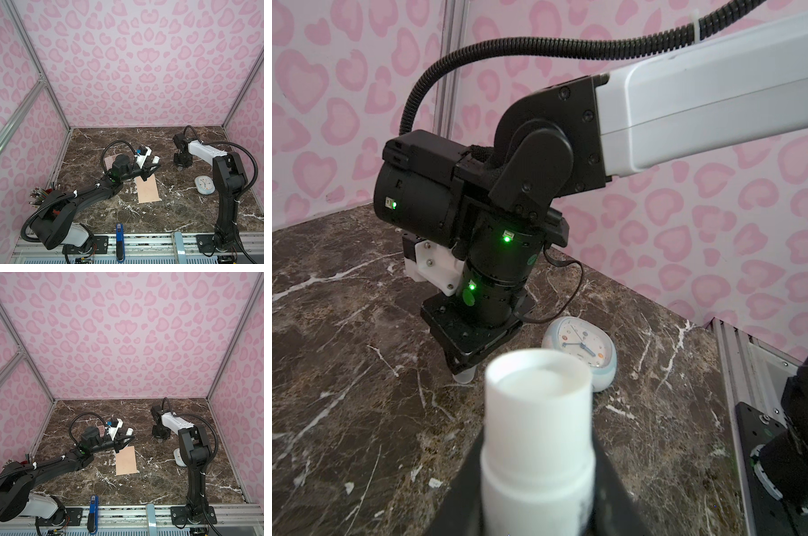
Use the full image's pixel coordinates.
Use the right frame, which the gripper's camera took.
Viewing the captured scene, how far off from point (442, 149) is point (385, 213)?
0.199 ft

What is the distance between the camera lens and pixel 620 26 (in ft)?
1.73

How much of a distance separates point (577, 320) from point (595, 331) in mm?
28

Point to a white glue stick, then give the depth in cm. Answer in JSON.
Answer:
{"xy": [537, 418], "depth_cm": 5.6}

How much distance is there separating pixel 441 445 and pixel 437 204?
22.1 cm

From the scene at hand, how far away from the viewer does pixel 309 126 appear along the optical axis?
46.3cm

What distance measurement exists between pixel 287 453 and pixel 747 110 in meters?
0.41

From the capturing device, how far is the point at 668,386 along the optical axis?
0.45 meters

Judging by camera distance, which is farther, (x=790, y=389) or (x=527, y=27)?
(x=527, y=27)

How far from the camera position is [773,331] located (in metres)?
0.62

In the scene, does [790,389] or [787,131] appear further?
[790,389]

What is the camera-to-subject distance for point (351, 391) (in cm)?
30.5

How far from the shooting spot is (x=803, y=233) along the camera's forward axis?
0.54 metres

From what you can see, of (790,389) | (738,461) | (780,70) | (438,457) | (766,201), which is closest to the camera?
(780,70)

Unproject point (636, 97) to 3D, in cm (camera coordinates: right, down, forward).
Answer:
(5.2, -8.6, 16.3)

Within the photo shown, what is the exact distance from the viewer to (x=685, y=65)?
158 mm

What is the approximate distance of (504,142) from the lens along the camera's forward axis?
0.18 metres

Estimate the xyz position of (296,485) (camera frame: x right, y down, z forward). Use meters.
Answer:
(-0.195, 0.163, 0.237)
